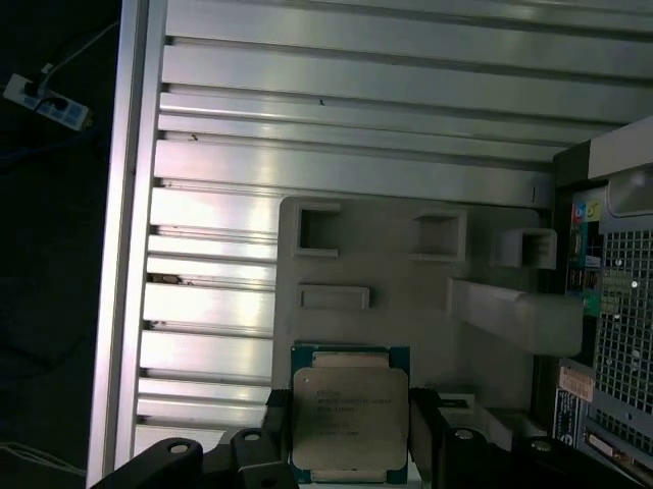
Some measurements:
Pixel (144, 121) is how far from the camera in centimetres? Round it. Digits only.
33
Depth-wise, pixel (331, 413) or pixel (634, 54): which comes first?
pixel (331, 413)
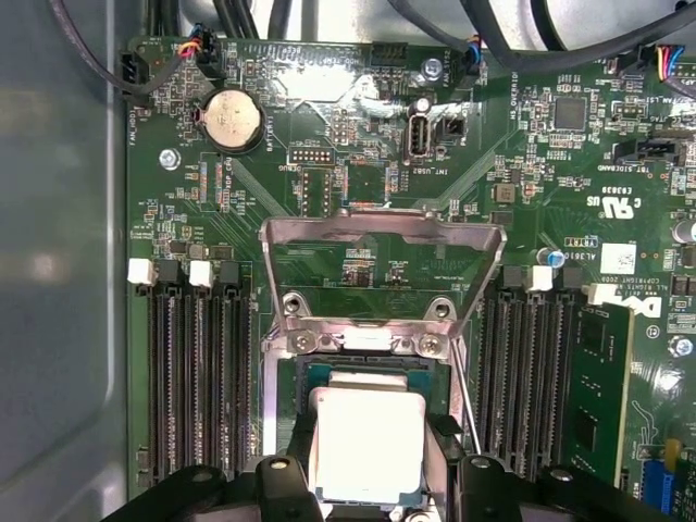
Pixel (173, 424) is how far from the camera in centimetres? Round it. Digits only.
17
